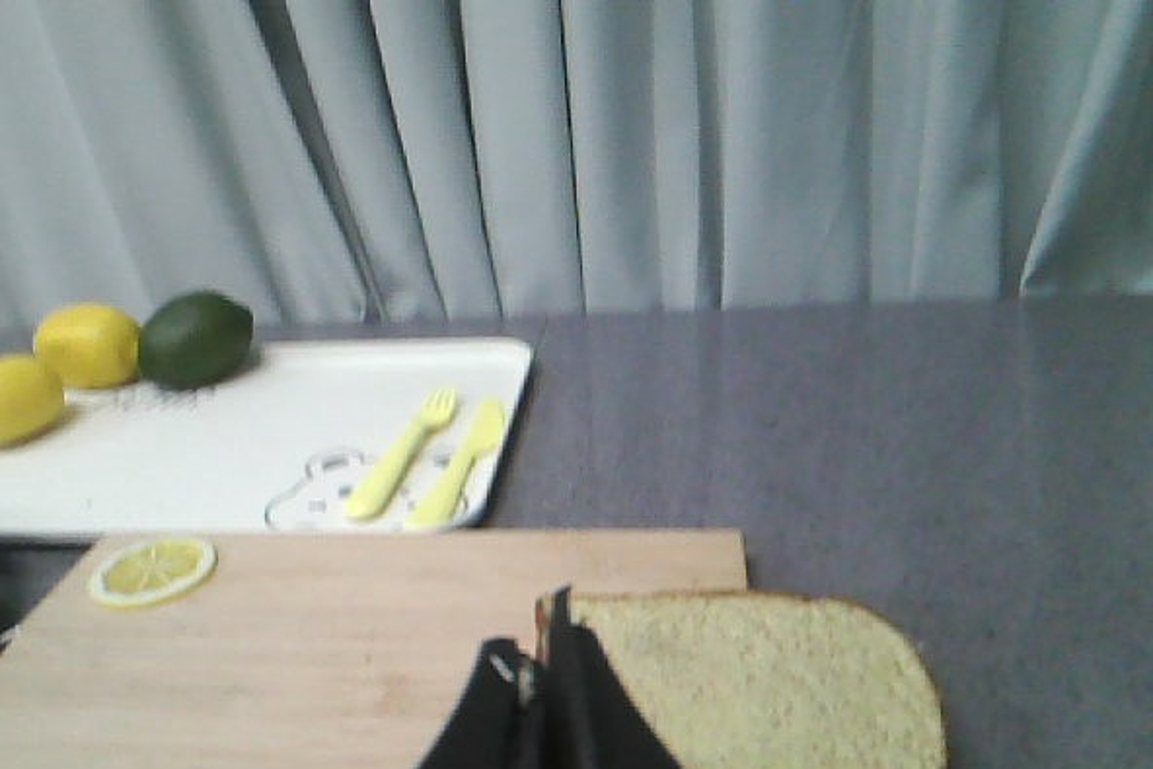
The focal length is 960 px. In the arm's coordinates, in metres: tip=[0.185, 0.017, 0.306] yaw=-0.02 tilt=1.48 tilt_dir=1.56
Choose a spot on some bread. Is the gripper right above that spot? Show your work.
Bread: at (764, 705)
Spot straight below the gripper: below the picture
Error right in the picture ≈ 0.065 m
Error up in the picture ≈ 0.175 m
Picture right, in the arm's axes = (cos(yaw), sin(yaw)) = (cos(-0.02), sin(-0.02)) = (1.000, -0.020)
Picture up, in the arm's axes = (-sin(yaw), cos(yaw)) = (0.020, 1.000)
Move = error right · picture right + error up · picture up = 0.065 · (1.000, -0.020) + 0.175 · (0.020, 1.000) = (0.069, 0.174) m
Target = tip + move = (0.185, 0.017) + (0.069, 0.174) = (0.254, 0.191) m
Distance to move = √(0.069² + 0.174²) = 0.187 m
Lined up (within 0.02 m)? 0.187 ≥ 0.02, so no
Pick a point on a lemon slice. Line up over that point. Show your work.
Lemon slice: at (152, 569)
Spot straight below the gripper: below the picture
Error right in the picture ≈ -0.204 m
Error up in the picture ≈ 0.306 m
Picture right, in the arm's axes = (cos(yaw), sin(yaw)) = (cos(-0.02), sin(-0.02)) = (1.000, -0.020)
Picture up, in the arm's axes = (-sin(yaw), cos(yaw)) = (0.020, 1.000)
Move = error right · picture right + error up · picture up = -0.204 · (1.000, -0.020) + 0.306 · (0.020, 1.000) = (-0.198, 0.310) m
Target = tip + move = (0.185, 0.017) + (-0.198, 0.310) = (-0.013, 0.327) m
Distance to move = √((-0.198)² + 0.310²) = 0.368 m
Lined up to begin with (within 0.02 m)? 0.368 ≥ 0.02, so no
